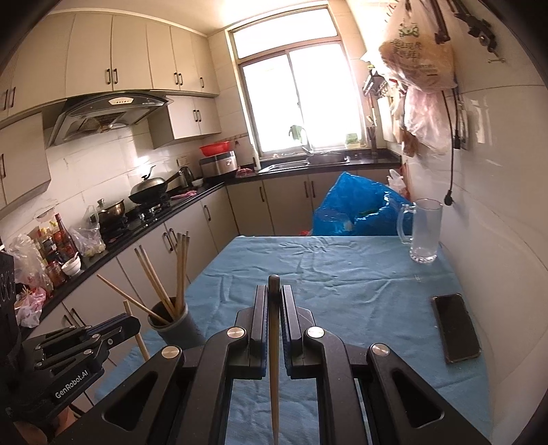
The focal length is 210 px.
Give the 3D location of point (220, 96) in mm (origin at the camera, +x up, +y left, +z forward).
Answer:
(1520, 540, 1876)

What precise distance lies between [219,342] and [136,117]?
181.4 cm

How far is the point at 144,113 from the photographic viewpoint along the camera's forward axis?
3.923 ft

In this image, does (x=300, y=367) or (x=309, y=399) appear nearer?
(x=300, y=367)

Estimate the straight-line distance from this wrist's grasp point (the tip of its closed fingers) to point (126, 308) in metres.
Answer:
0.163

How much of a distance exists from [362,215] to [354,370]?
891 mm

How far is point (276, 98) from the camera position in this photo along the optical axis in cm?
183.6

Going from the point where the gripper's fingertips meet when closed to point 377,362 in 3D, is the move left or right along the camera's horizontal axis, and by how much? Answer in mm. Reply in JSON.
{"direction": "right", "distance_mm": 37}

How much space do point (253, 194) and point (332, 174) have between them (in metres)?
0.660

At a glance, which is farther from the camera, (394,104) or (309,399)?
(394,104)

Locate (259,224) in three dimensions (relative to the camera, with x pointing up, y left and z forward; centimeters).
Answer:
(10.3, 10.0, 185.5)

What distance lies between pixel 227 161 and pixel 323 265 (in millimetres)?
1456

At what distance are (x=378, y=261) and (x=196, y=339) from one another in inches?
18.19

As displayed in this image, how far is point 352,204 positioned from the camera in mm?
845

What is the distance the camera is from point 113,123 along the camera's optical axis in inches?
39.67

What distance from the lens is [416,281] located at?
1.280 feet

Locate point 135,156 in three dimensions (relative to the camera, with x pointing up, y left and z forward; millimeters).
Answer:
(678, 1144, 1417)

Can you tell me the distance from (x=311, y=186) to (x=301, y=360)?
60.69 inches

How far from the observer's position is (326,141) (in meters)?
1.888

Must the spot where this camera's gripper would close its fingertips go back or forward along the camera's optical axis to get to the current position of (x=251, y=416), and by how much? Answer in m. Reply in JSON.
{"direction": "forward", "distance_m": 0.093}

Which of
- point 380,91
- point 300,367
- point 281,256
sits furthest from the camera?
point 380,91

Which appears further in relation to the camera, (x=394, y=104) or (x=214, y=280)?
(x=394, y=104)

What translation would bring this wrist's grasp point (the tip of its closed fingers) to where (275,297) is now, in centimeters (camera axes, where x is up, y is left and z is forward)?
(0.2, -0.2, -1.5)

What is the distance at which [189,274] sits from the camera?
1.360 m

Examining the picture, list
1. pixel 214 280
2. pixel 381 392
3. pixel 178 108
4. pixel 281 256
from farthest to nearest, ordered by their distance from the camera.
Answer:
pixel 178 108 → pixel 281 256 → pixel 214 280 → pixel 381 392

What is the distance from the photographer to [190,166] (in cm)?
206.5

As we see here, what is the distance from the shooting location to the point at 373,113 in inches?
50.40
